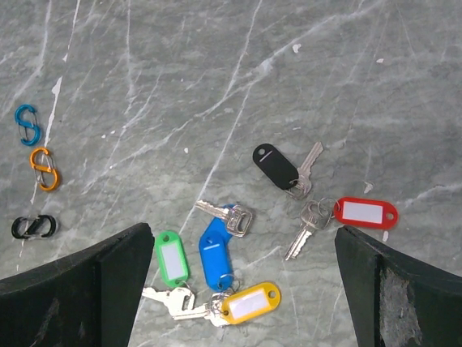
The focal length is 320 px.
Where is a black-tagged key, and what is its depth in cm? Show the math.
Location: (268, 158)
Edge pixels: (256, 147), (294, 185)
Size in the image = √((294 - 256)² + (185 - 147)²) = 54 px
Real size ≈ 4.8 cm
Distance = focal length · real size / size in the image = 320 · 4.8 / 54 = 28.4 cm
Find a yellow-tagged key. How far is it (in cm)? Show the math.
Location: (259, 299)
Edge pixels: (224, 314), (278, 292)
Size in the image = √((278 - 224)² + (314 - 292)²) = 58 px
Real size ≈ 4.7 cm
Distance = focal length · real size / size in the image = 320 · 4.7 / 58 = 25.9 cm
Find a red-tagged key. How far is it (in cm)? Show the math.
Location: (361, 212)
Edge pixels: (333, 209), (397, 217)
Size in the image = √((397 - 333)² + (217 - 209)²) = 64 px
Real size ≈ 4.9 cm
Distance = focal length · real size / size in the image = 320 · 4.9 / 64 = 24.5 cm
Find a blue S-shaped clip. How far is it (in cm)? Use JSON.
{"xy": [25, 107], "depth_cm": 34.6}
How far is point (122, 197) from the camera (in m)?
0.301
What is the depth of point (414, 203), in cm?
24.7
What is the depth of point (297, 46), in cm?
29.9
